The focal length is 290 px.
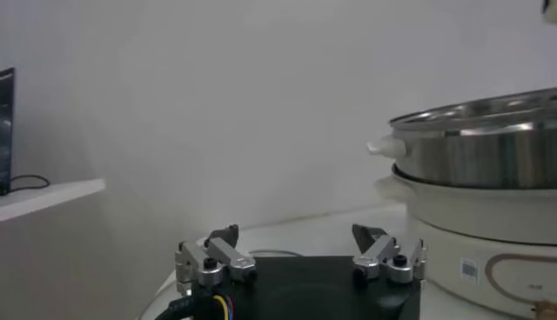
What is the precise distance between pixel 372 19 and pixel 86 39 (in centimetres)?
65.3

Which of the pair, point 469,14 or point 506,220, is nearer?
point 506,220

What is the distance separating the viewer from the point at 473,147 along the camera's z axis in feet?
0.922

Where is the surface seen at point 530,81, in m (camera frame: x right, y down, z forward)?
(0.557, -0.184, 0.630)

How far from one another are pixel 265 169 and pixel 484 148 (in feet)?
1.586

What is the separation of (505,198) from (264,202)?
51.2 centimetres

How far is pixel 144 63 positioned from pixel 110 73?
0.295 feet

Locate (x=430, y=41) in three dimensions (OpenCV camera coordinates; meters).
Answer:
(0.333, -0.271, 0.625)

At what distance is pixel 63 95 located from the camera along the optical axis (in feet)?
2.259

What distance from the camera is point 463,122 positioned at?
0.282m

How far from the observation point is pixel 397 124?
373mm

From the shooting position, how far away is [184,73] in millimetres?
665

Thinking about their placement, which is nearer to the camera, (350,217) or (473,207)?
(473,207)

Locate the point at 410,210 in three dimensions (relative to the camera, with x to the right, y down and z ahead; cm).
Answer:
(17.8, 6.2, 38.6)

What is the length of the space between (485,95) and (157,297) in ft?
2.562

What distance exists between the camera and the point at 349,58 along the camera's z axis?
64.1 cm

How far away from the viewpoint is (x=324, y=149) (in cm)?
68.1

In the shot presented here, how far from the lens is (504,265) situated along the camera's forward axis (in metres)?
0.284

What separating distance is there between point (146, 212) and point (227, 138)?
28.8 cm

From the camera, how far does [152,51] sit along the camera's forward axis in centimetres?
66.0

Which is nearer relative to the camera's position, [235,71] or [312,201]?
[235,71]
